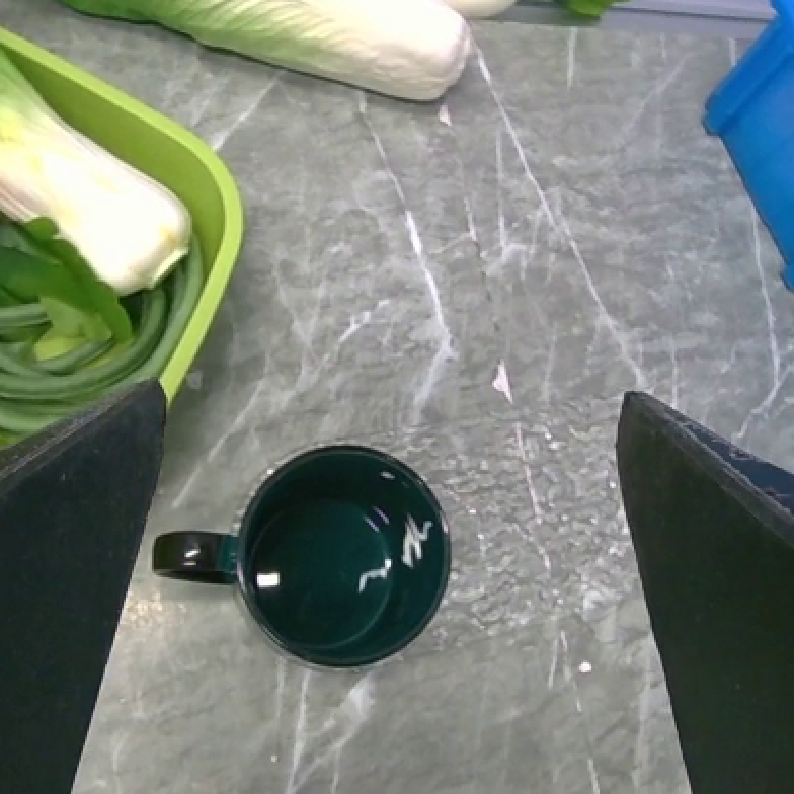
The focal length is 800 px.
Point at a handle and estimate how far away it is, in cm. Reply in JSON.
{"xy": [191, 556], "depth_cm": 32.2}
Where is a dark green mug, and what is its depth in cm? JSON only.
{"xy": [335, 560], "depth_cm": 39.6}
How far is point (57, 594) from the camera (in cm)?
10.7
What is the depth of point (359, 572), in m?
0.396
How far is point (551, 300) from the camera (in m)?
0.509
